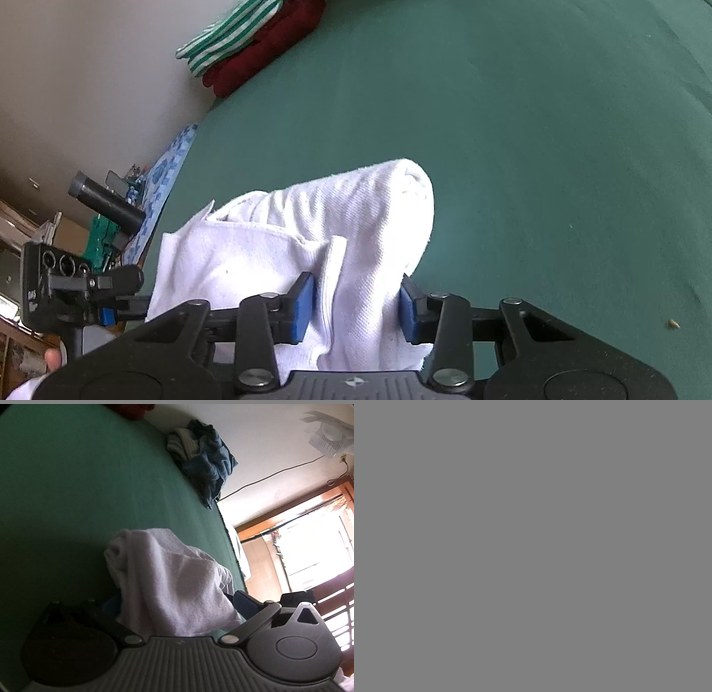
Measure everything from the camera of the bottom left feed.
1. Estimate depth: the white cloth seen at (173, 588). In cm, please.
12
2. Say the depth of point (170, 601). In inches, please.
4
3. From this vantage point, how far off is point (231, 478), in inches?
33
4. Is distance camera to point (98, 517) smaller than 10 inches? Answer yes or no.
Yes.
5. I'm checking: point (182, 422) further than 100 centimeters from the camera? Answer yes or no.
No.
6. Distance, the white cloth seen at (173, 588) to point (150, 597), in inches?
1
